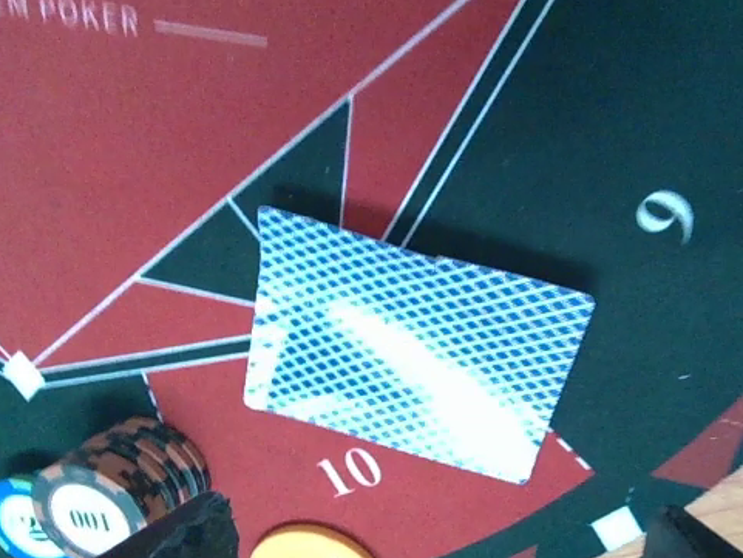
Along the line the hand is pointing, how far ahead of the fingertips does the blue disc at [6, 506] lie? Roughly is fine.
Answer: 8 cm or so.
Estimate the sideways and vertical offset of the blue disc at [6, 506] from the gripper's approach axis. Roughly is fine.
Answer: Shift 15 cm left and 8 cm down.
